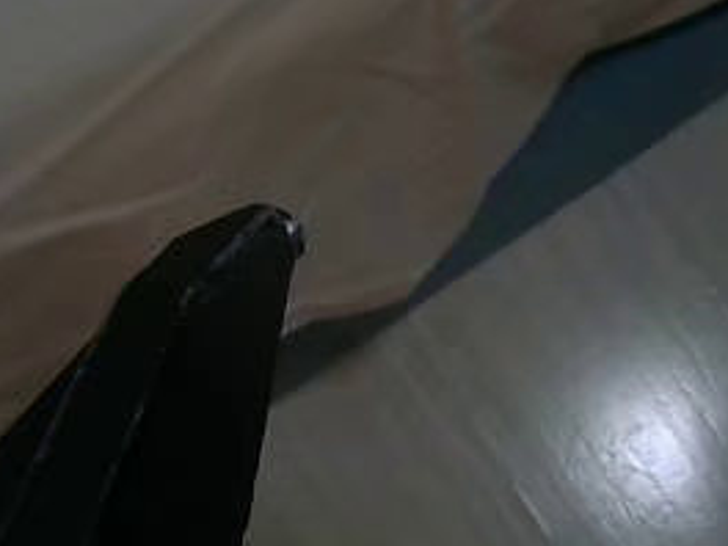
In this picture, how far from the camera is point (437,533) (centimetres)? 70.1 cm
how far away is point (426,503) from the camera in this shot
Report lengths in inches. 27.7 in
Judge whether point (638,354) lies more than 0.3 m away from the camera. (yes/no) yes
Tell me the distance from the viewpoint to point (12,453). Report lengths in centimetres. 8.2 cm
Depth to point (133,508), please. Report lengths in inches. 3.0 in
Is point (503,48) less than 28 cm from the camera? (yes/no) no
